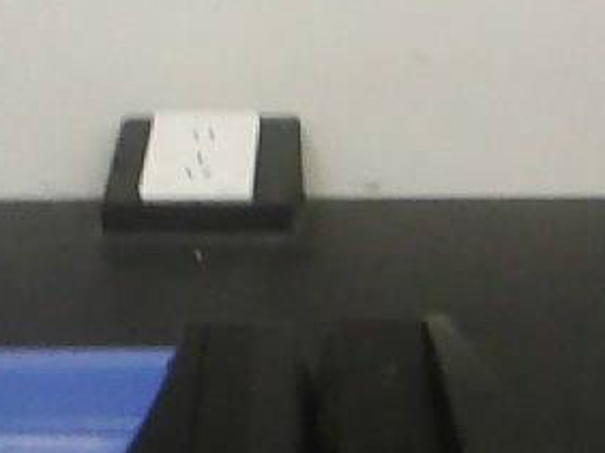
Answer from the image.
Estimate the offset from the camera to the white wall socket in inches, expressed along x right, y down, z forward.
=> (-3.5, 1.2, 32.5)
